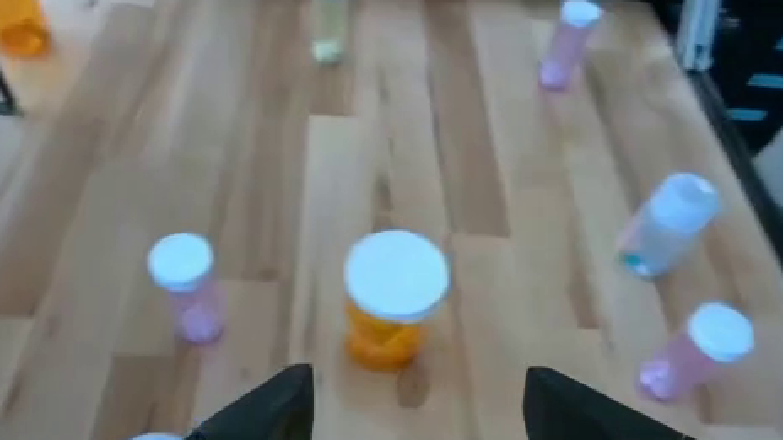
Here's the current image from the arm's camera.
Work out how much the end effector should move sideways and vertically to point at the pink medicine bottle located at <584, 21>. Report lengths in cm. Positive means right and down.
Answer:
(13.1, -10.8)
whats the distance gripper tips -> the yellowish bottle located at <326, 22>
Report lengths in cm.
Answer:
35.9
Which one is closer to the fingertips here, the small pink bottle located at <711, 344> or the white-capped bottle located at <682, 208>?
Answer:
small pink bottle
